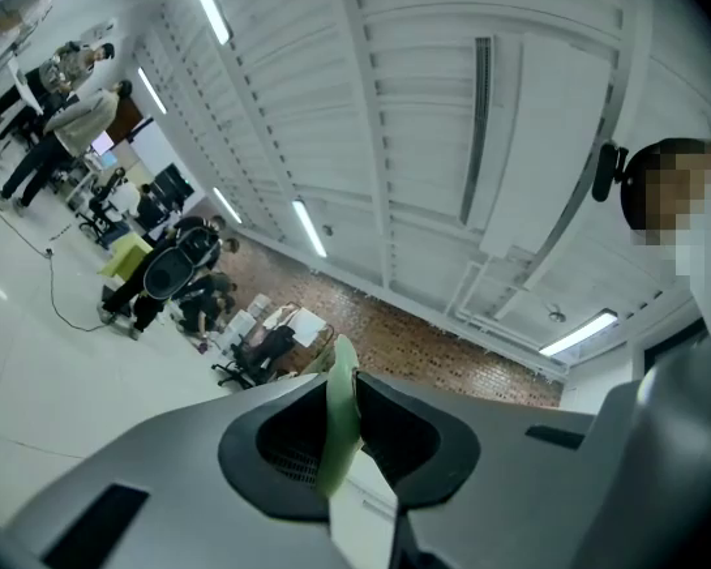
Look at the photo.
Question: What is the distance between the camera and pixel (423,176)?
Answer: about 177.9 centimeters

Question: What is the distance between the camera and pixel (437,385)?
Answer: about 263.0 centimeters

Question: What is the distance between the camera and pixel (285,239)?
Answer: about 496.4 centimeters

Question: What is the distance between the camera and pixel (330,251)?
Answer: about 408.3 centimeters

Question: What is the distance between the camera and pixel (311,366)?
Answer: about 261.6 centimeters

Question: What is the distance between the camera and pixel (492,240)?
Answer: about 152.8 centimeters

